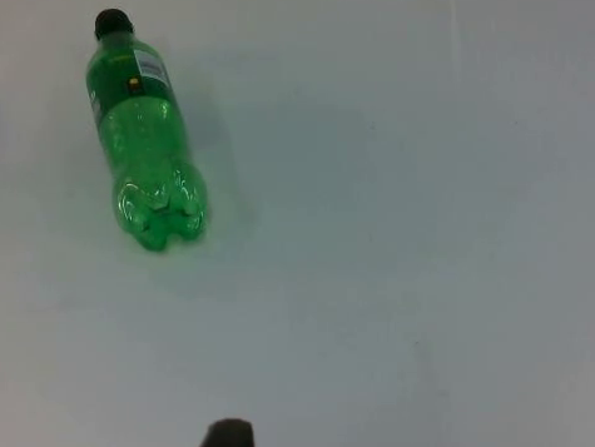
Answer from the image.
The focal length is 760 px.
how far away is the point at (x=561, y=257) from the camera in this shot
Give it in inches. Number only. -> 19.8
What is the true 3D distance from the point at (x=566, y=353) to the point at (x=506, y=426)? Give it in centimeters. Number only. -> 6.4
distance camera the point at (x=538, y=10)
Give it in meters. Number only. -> 0.693
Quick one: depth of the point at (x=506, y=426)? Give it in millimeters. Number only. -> 422
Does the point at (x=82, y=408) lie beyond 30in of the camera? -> Nope.
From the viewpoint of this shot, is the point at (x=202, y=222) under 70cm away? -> Yep.
